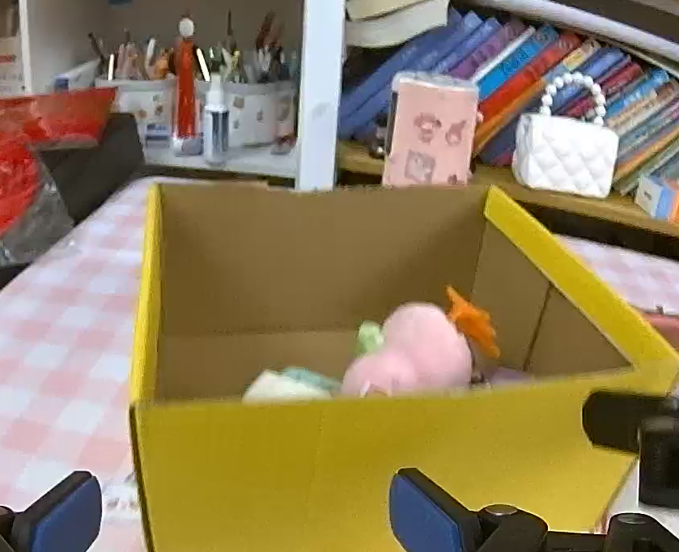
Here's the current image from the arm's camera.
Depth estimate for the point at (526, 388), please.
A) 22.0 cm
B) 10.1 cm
A) 22.0 cm
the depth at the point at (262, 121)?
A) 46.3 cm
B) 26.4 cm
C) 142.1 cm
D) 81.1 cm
D) 81.1 cm
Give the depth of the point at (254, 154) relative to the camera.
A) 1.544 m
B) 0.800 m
B) 0.800 m
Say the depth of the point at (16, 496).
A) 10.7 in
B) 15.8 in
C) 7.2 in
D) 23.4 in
A) 10.7 in
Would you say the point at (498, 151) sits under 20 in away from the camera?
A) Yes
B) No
B) No
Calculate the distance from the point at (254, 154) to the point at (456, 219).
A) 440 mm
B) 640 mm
A) 440 mm
